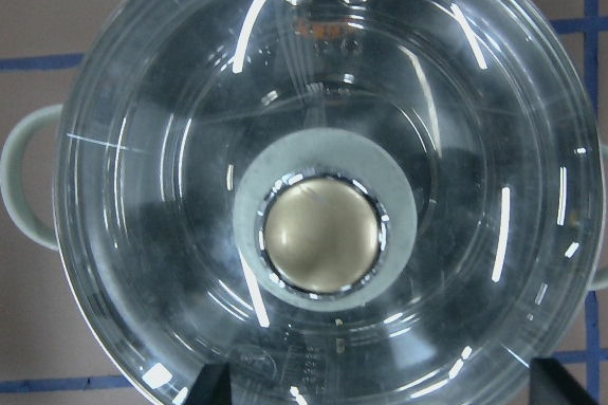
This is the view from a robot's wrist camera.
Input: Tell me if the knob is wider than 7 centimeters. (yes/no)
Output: No
